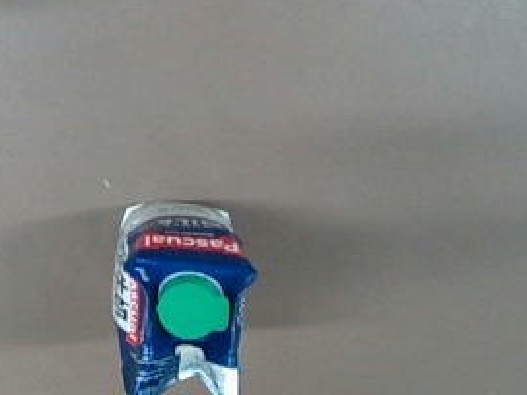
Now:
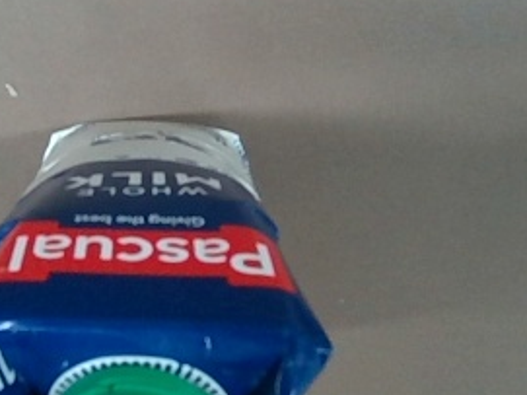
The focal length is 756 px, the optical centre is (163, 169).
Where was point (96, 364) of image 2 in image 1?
[176, 275]
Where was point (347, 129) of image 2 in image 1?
[287, 212]
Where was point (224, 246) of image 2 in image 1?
[221, 242]
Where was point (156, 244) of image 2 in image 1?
[196, 240]
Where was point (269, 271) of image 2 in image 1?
[237, 250]
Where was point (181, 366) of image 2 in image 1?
[205, 276]
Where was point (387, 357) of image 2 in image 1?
[311, 347]
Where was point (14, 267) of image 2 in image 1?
[147, 244]
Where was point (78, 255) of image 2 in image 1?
[168, 242]
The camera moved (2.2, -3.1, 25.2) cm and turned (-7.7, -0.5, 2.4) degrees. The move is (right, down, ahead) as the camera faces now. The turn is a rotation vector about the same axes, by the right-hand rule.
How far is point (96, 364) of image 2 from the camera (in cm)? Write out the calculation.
Same point in image 1: (176, 275)
Lens distortion: small
Without the rotation = (176, 275) rotated by (7.7, 0.5, -2.4) degrees = (185, 172)
Parallax in y = 172 - 364 = -192 px
Pixels from centre = 172 - 169 = 3 px
Depth = (focal length * move down - pixels from centre * move ahead) / parallax = (756 * (-3.1) - 3 * 25.2) / (-192) = (-2343.6 - 75.6) / (-192) = -2419.2 / (-192) = 12.6 cm
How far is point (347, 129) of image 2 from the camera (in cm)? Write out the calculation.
Same point in image 1: (287, 212)
Lens distortion: small
Without the rotation = (287, 212) rotated by (7.7, 0.5, -2.4) degrees = (294, 105)
Parallax in x = 294 - 347 = -53 px
Pixels from centre = 294 - 163 = 131 px
Depth = (focal length * move right - pixels from centre * move ahead) / parallax = (756 * 2.2 - 131 * 25.2) / (-53) = (1663.2 - 3301.2) / (-53) = -1638 / (-53) = 30.9 cm
